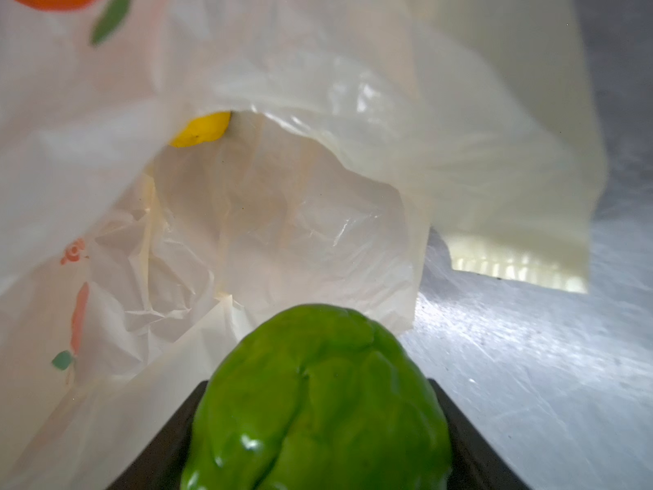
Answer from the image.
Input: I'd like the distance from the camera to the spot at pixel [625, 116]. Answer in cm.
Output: 10.7 centimeters
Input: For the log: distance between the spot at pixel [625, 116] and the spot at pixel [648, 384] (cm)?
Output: 10.9 centimeters
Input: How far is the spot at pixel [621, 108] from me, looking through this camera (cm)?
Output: 10.7 centimeters
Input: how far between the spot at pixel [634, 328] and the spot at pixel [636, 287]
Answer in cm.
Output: 1.8 centimeters
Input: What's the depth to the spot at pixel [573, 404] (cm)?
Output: 14.4 centimeters
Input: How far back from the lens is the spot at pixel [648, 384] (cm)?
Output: 12.4 centimeters
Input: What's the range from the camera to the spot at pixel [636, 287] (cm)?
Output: 11.8 centimeters
